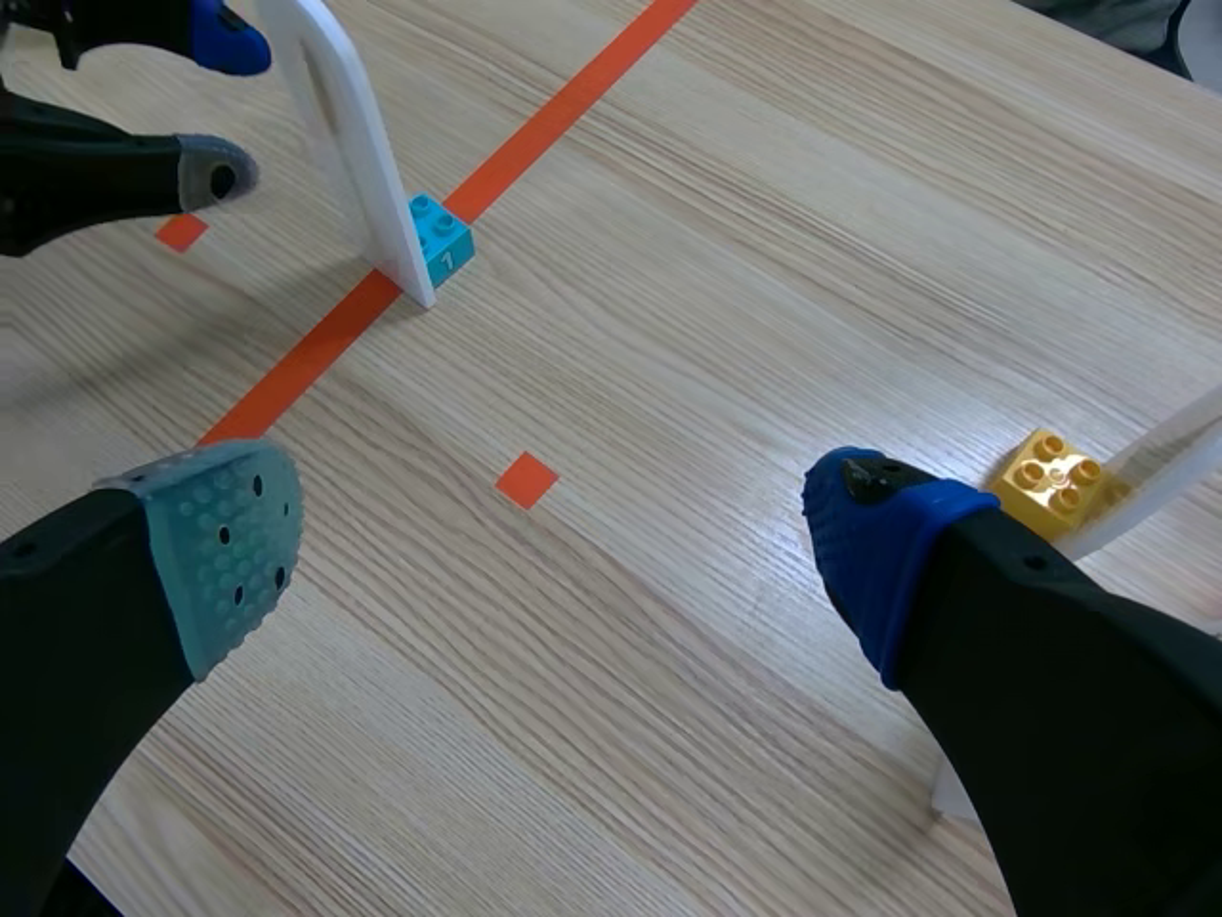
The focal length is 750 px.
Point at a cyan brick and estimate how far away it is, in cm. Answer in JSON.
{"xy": [442, 241], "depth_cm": 34.0}
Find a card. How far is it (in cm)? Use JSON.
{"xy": [344, 136], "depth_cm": 26.6}
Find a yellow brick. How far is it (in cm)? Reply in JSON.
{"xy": [1056, 478], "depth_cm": 29.9}
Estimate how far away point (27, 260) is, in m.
0.36
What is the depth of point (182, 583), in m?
0.10
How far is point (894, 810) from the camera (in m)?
0.27
